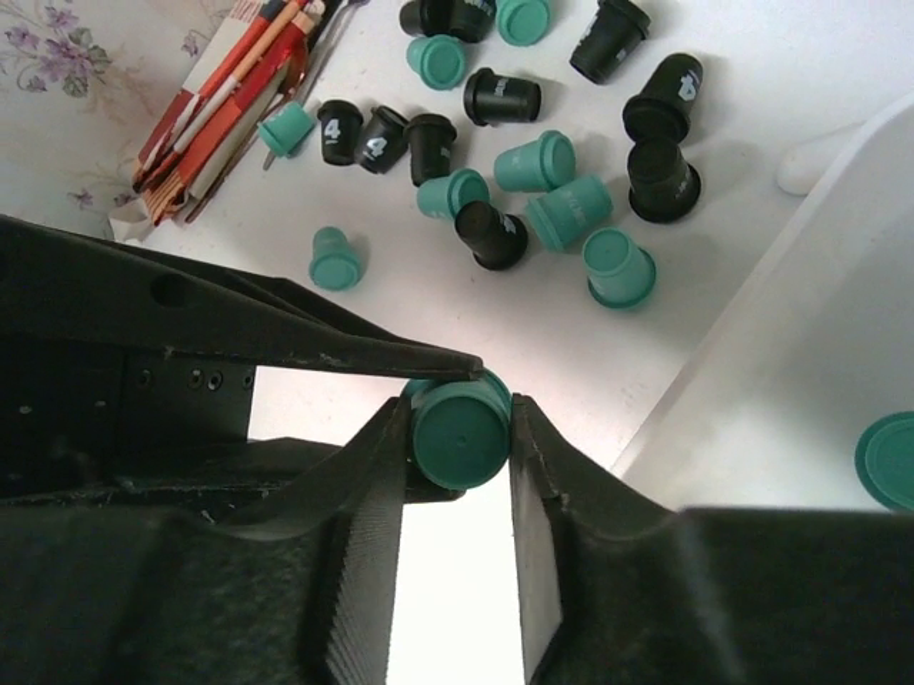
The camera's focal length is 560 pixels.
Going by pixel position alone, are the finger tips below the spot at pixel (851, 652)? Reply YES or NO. NO
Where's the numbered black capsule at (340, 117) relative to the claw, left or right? left
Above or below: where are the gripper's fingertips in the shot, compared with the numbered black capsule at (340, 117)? below
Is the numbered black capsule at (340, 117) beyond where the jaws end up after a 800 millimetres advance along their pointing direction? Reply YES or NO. NO
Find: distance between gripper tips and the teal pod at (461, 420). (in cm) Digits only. 0.9
